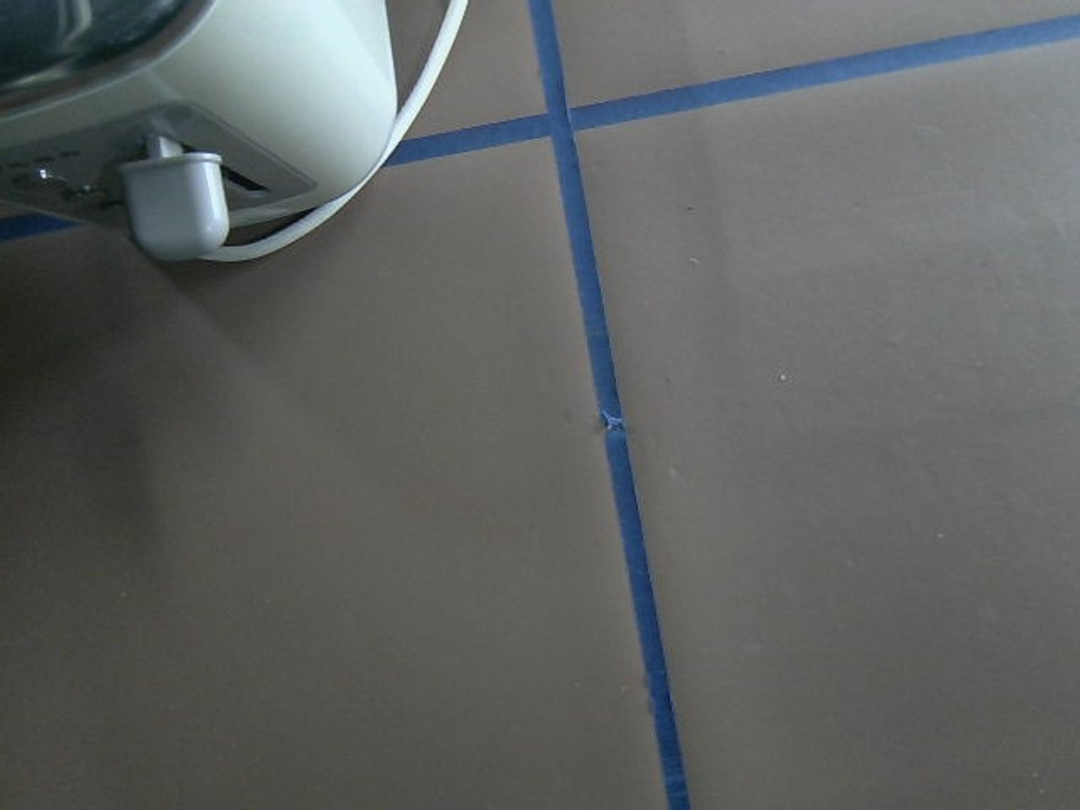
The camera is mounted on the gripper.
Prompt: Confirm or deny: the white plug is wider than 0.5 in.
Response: Yep.

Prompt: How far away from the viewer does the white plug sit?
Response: The depth is 8.3 in.

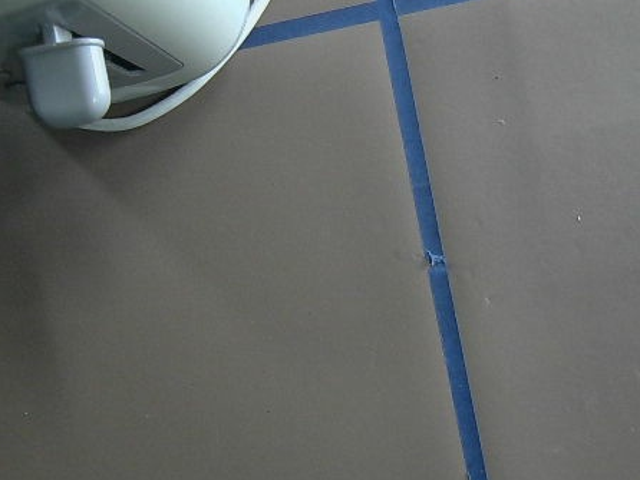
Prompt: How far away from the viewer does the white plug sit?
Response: The depth is 8.5 in.

